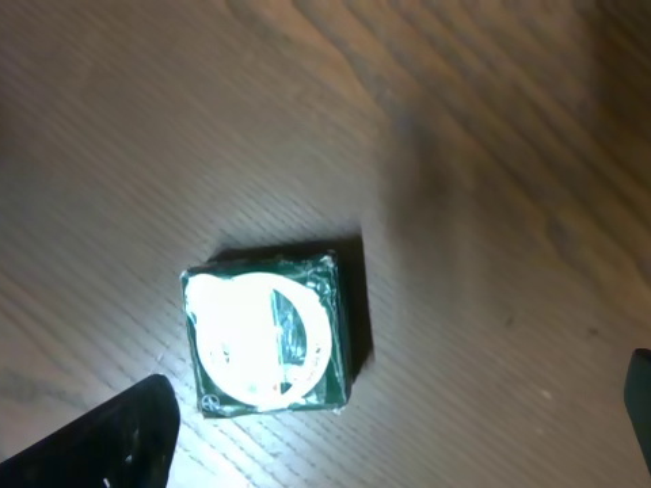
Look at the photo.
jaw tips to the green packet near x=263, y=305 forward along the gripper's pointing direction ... 7.6 cm
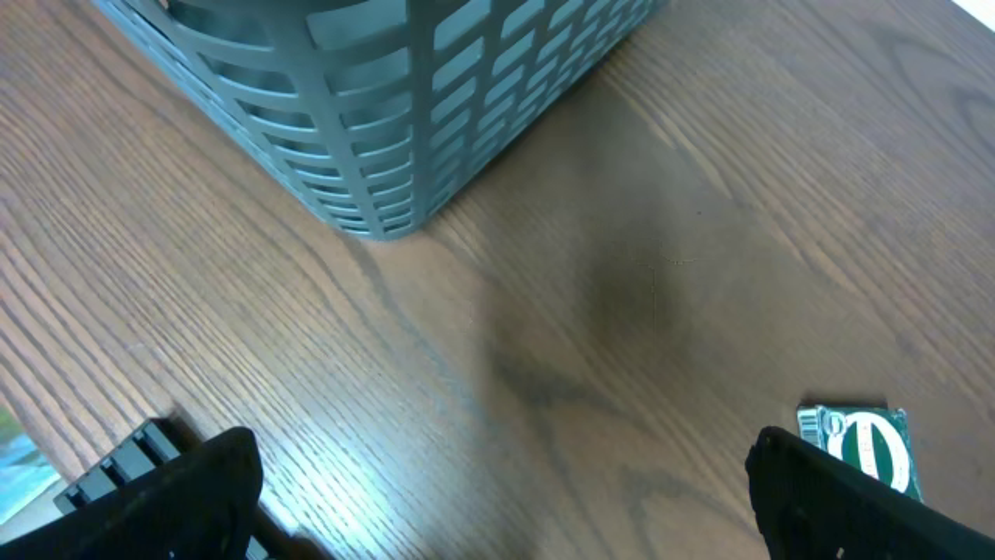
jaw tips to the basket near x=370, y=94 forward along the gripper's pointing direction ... 10.0 cm
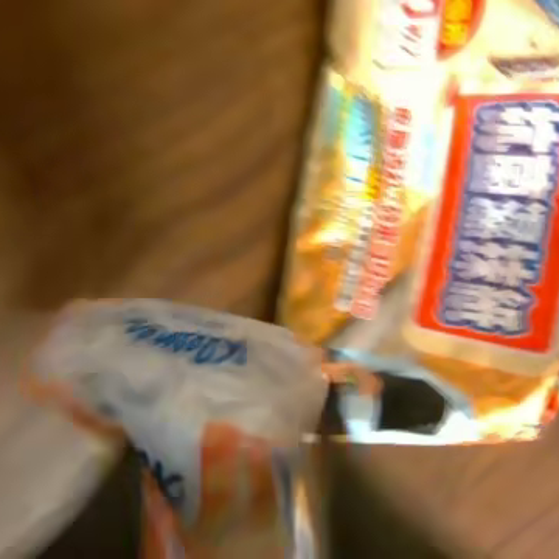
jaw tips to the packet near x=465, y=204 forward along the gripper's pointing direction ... 10.0 cm
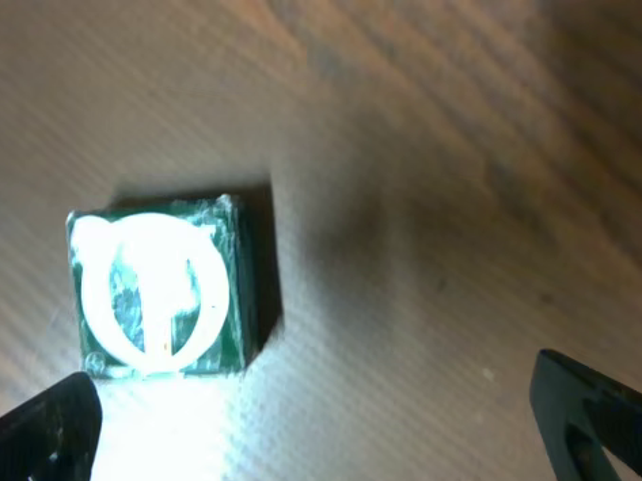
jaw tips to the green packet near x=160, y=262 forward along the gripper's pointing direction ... 6.5 cm
